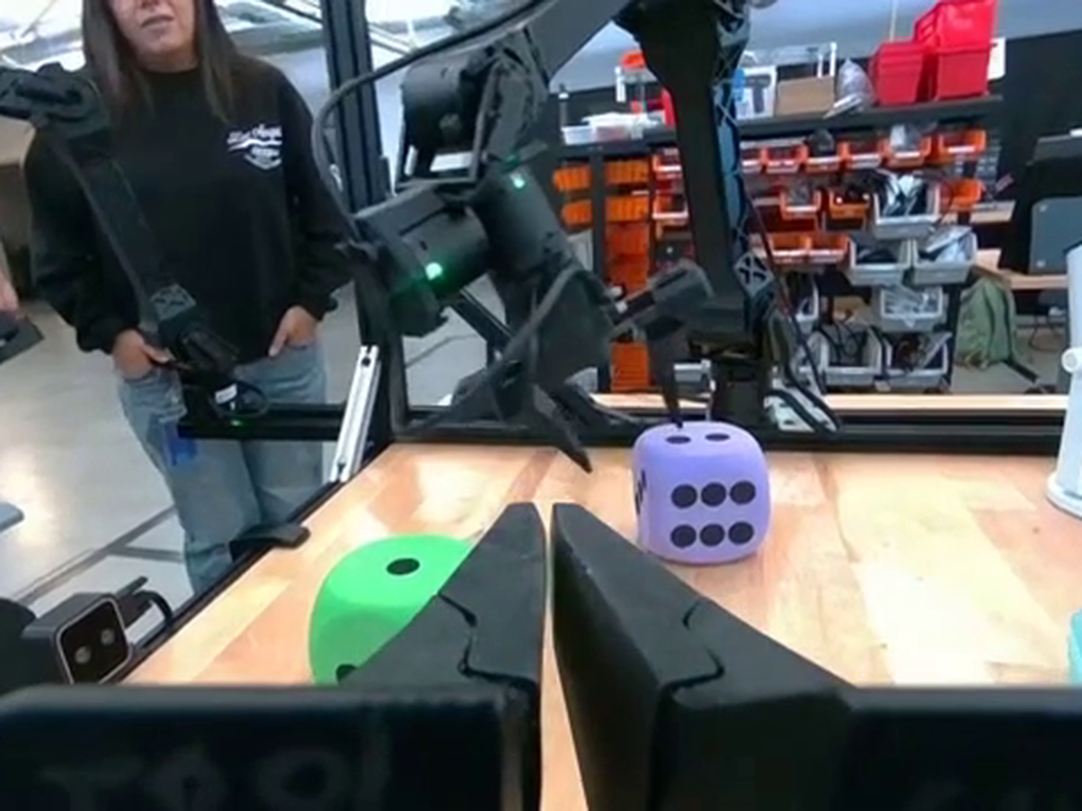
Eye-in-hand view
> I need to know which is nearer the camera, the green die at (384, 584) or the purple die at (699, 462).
green die
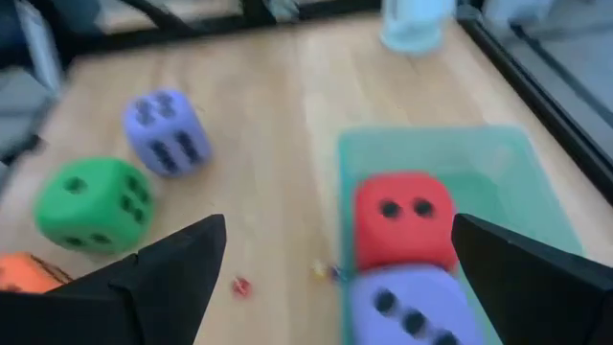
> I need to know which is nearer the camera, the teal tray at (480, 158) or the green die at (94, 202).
green die
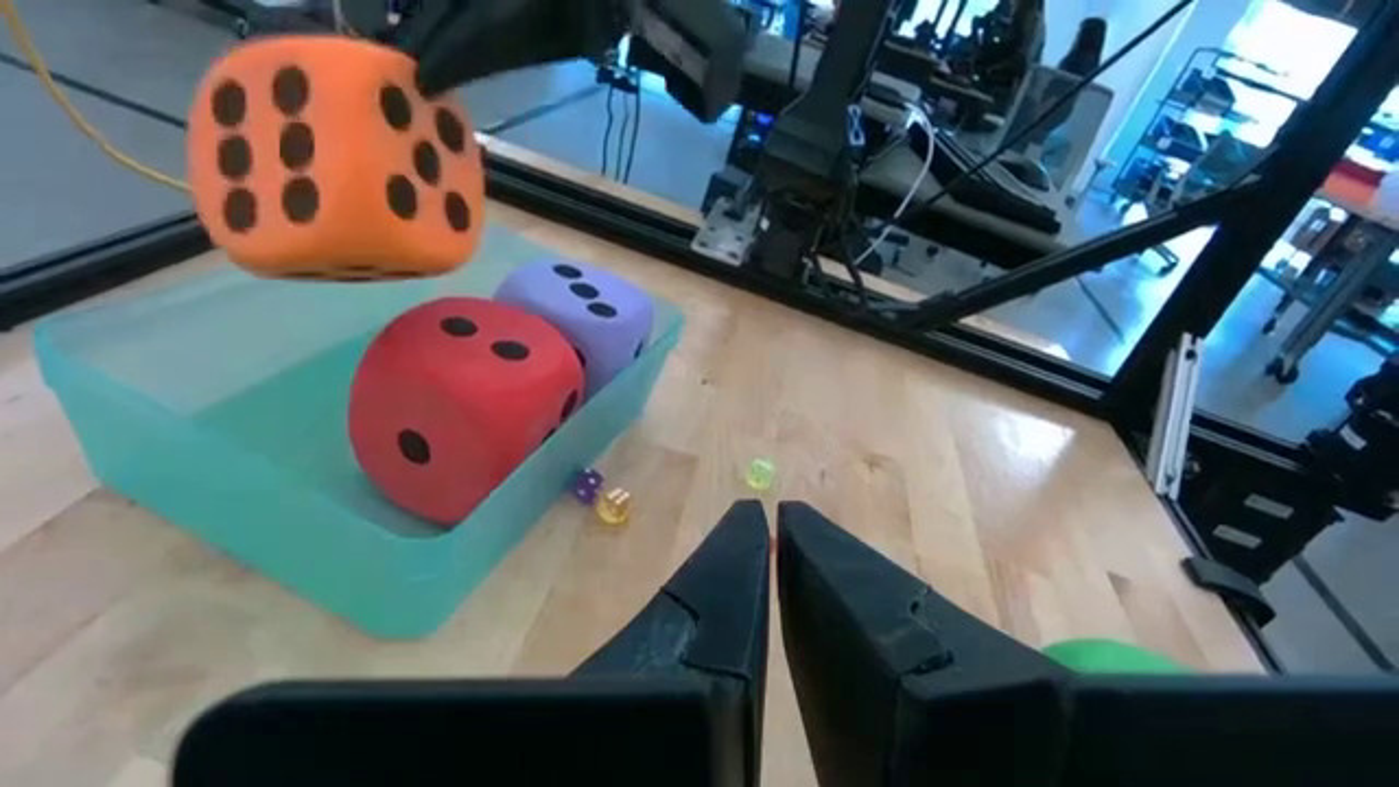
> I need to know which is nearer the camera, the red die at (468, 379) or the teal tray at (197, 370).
red die
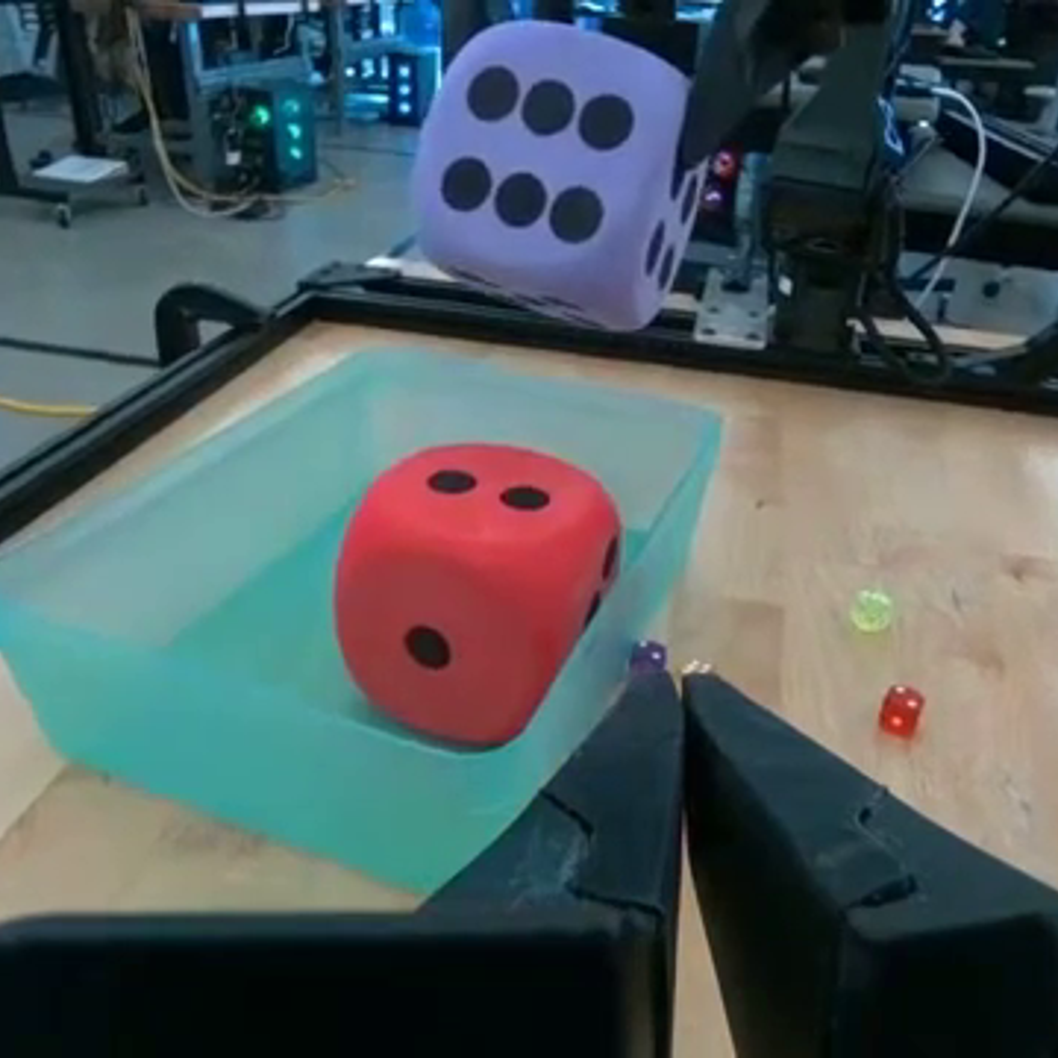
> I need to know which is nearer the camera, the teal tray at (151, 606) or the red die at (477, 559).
red die
